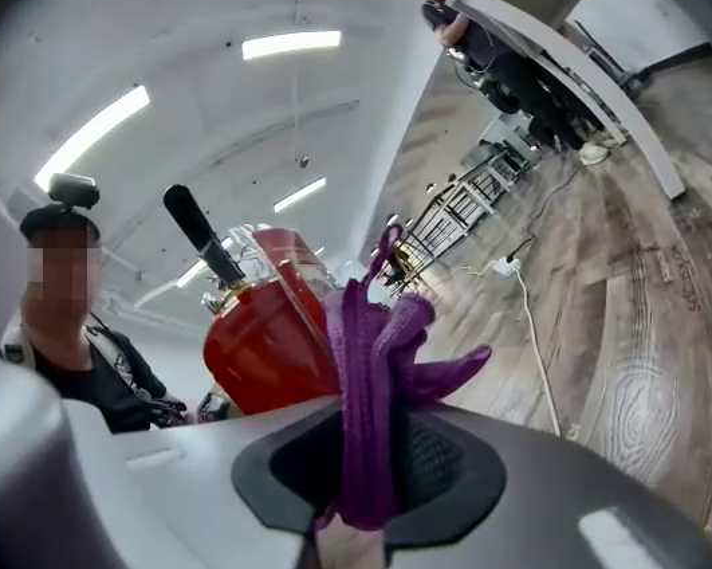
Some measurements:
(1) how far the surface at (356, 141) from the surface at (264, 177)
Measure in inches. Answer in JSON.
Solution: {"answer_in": 85.6}
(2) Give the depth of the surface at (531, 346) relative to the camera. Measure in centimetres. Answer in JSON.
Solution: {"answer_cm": 35.9}
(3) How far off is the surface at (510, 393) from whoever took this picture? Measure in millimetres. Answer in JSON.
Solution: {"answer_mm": 314}
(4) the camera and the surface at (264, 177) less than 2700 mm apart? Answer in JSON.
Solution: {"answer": false}
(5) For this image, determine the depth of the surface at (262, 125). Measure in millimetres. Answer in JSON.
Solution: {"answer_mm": 2647}
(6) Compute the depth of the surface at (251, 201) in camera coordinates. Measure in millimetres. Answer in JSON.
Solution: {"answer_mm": 3958}
